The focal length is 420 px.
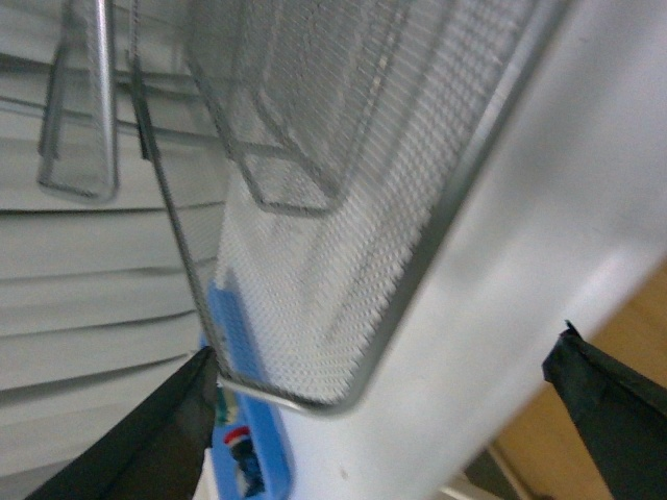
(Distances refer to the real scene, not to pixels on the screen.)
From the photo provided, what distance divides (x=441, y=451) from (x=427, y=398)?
30mm

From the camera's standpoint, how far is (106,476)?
0.062m

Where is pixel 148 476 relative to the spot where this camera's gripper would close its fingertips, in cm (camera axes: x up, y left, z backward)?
(-1.4, 3.9, 3.2)

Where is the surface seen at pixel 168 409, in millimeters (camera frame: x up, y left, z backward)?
(-28, 30, -76)

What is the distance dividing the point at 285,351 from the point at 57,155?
0.608ft

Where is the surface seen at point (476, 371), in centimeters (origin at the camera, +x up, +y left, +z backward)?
(-5.9, -7.2, -21.0)

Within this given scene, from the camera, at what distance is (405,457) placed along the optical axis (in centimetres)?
26.5

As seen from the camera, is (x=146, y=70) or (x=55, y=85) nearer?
(x=55, y=85)

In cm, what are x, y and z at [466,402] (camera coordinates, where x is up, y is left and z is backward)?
(-7.8, -7.0, -21.7)

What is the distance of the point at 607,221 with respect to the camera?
0.504 ft

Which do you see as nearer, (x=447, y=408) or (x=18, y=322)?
(x=447, y=408)

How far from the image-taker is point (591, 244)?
159 mm

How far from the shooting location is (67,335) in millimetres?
631

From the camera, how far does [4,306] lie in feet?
1.806

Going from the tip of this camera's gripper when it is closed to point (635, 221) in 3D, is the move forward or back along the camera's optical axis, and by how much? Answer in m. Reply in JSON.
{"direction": "forward", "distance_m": 0.045}

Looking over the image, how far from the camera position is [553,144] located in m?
0.171

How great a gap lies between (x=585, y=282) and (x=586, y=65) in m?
0.084

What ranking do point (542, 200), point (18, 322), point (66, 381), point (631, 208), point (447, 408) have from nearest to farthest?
point (631, 208)
point (542, 200)
point (447, 408)
point (18, 322)
point (66, 381)

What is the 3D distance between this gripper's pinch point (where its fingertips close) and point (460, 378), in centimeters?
14.1

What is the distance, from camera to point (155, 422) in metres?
0.073

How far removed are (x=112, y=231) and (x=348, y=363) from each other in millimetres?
516

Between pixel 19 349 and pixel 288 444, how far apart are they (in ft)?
1.474

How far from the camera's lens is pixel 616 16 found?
0.149 meters

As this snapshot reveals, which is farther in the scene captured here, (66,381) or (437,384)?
(66,381)

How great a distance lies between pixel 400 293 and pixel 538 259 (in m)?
0.092

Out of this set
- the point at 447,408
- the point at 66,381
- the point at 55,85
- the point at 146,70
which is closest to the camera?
the point at 447,408

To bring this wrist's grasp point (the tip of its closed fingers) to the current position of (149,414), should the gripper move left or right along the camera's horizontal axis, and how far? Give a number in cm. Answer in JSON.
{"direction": "left", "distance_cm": 4.1}
